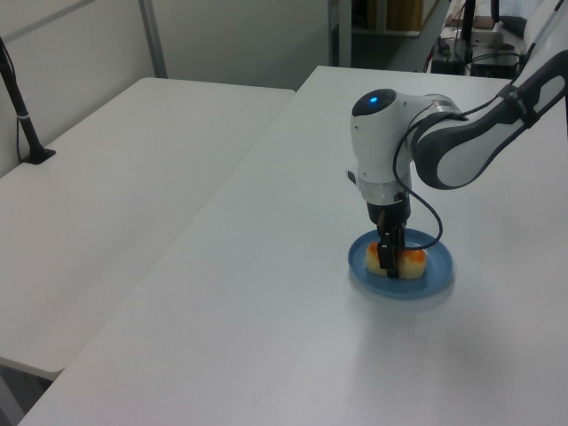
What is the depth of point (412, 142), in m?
0.824
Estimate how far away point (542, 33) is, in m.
0.745
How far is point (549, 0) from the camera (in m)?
0.761
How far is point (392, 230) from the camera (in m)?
0.946
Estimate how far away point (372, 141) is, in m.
0.827
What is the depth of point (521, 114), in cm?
74.2
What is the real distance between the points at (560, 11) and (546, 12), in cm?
2.0
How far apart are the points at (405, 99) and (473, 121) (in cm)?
11.1
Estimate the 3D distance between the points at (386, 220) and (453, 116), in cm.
21.7
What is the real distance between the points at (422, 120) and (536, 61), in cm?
17.1
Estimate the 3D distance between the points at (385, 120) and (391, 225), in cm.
20.7
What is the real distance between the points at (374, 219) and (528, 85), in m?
0.331
